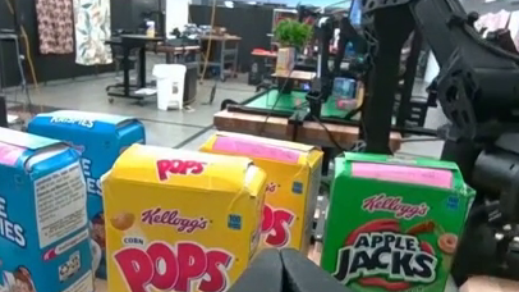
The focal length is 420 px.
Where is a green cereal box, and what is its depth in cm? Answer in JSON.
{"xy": [400, 199], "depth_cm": 22.1}
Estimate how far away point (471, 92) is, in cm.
41.2
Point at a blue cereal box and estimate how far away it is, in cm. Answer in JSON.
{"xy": [8, 172], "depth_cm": 21.2}
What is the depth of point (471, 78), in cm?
41.4
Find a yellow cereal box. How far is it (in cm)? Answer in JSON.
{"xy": [184, 197], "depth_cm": 19.5}
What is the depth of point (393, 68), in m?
0.61
